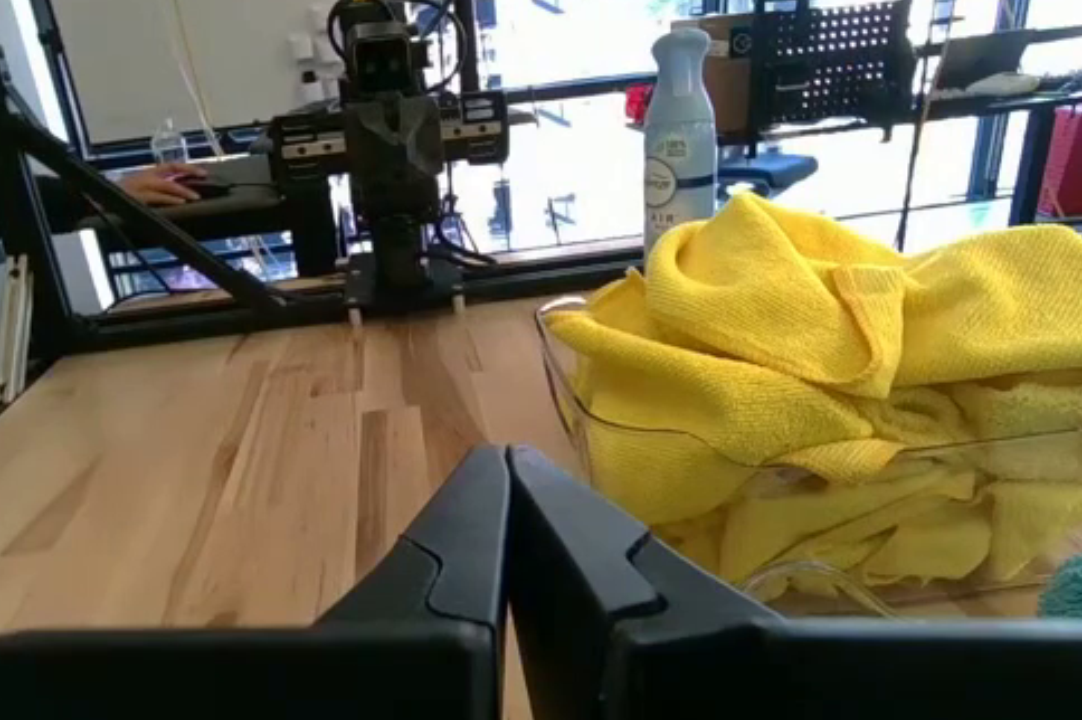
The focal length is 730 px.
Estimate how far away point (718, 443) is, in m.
0.278
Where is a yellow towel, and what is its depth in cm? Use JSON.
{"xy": [810, 352], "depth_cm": 28.7}
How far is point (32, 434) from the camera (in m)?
0.573
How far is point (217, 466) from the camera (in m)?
0.498
